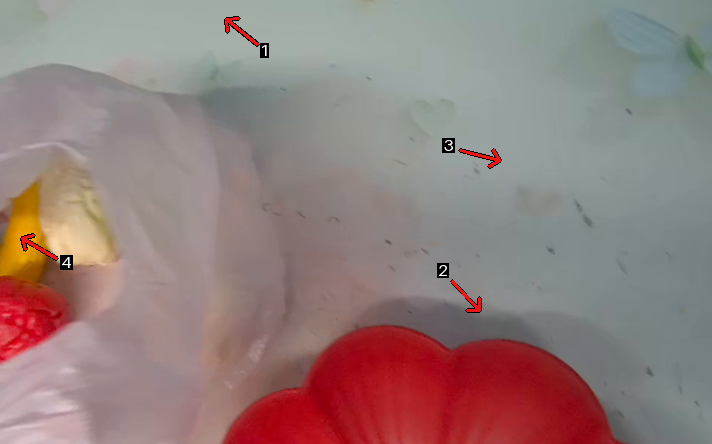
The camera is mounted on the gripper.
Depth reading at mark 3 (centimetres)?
42.9 centimetres.
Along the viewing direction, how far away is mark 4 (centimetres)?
34.9 centimetres.
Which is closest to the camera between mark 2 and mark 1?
Mark 2.
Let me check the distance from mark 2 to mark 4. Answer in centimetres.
33.9 centimetres.
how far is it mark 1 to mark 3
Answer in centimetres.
29.1 centimetres.
